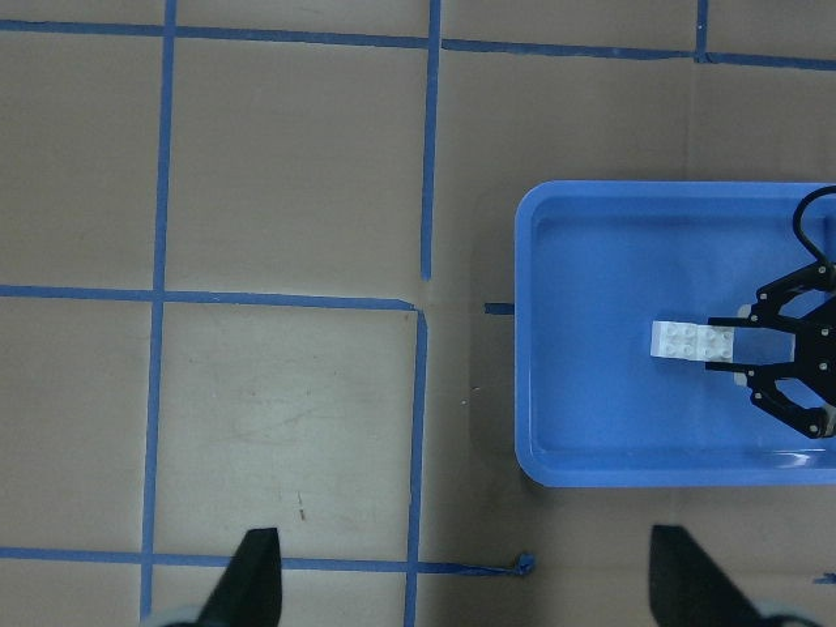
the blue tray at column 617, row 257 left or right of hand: Right.
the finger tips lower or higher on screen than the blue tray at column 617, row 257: Lower.
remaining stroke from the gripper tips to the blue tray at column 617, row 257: 409 millimetres.
